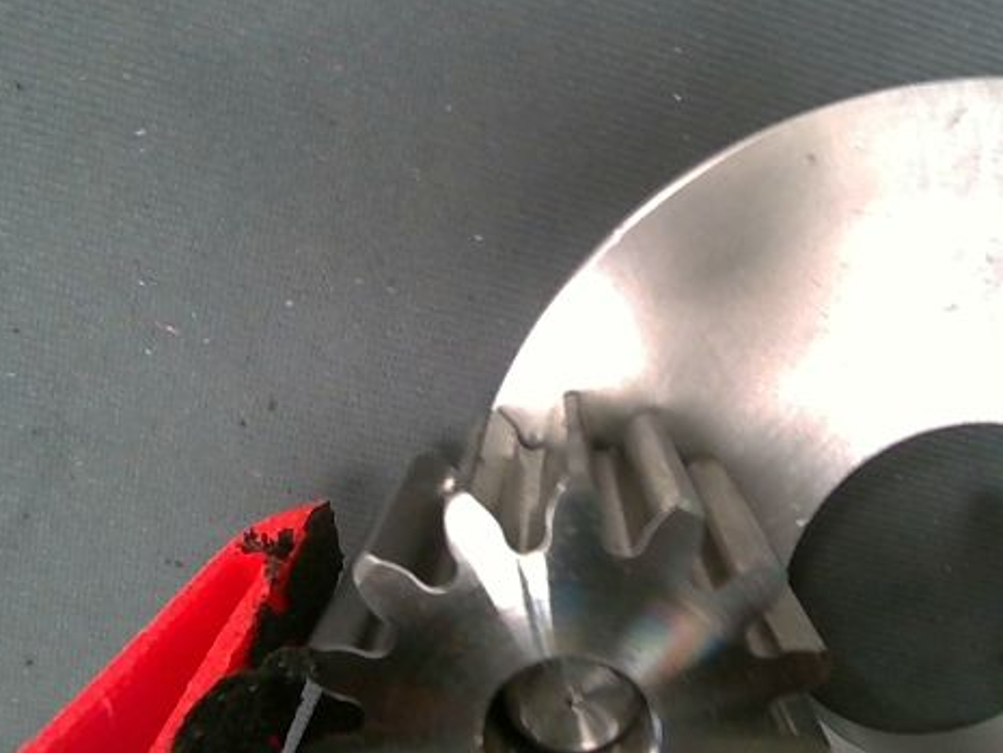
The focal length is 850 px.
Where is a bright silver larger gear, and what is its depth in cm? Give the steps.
Position in the image: (600, 661)
Edge pixels: (322, 626), (809, 626)
Span in the image = 809 - 322 = 487 px
True span ≈ 4.5 cm
Depth = focal length × true span / span in the image = 850 × 4.5 / 487 = 7.9 cm
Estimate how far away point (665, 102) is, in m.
0.11
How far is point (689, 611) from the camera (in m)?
0.08
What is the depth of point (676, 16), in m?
0.11
